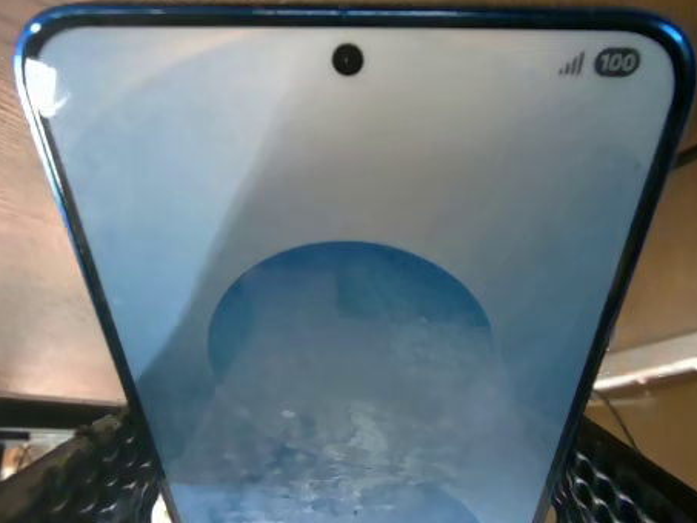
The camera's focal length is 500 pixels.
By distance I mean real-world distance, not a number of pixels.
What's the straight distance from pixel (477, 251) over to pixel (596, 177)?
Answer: 0.017 metres or so.
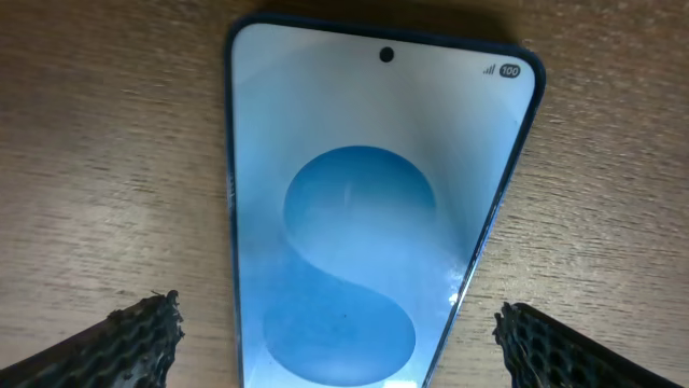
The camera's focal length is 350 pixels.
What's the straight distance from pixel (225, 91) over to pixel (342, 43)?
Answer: 0.032 metres or so.
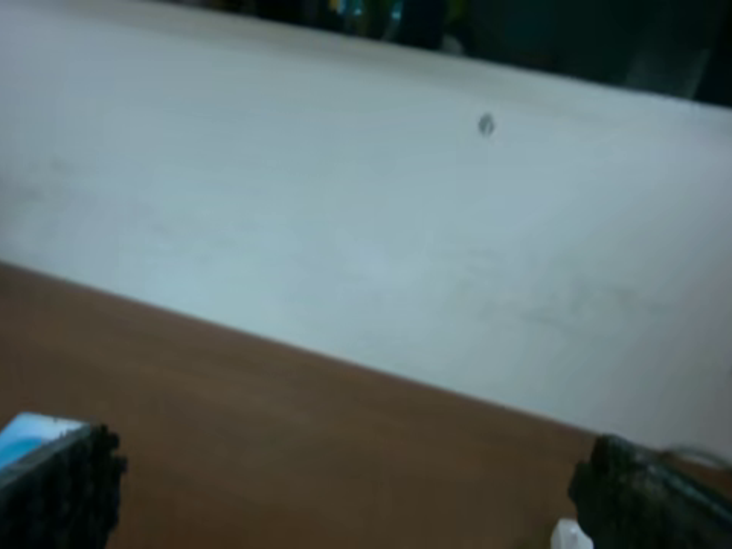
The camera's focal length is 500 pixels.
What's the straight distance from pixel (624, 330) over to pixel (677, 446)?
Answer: 0.178 metres or so.
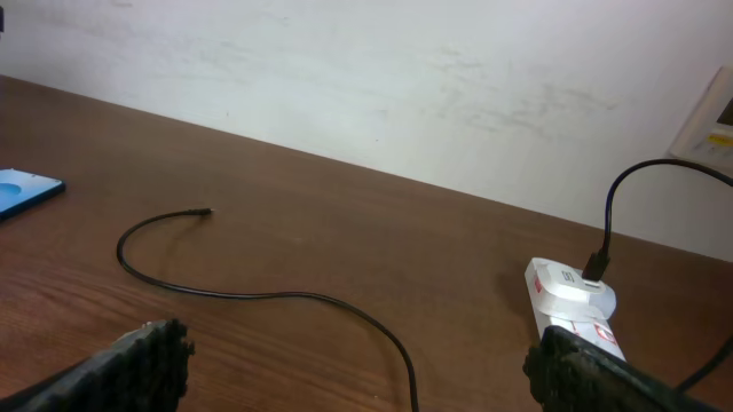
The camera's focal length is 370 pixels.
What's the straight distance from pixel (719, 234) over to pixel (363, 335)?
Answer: 0.613 metres or so.
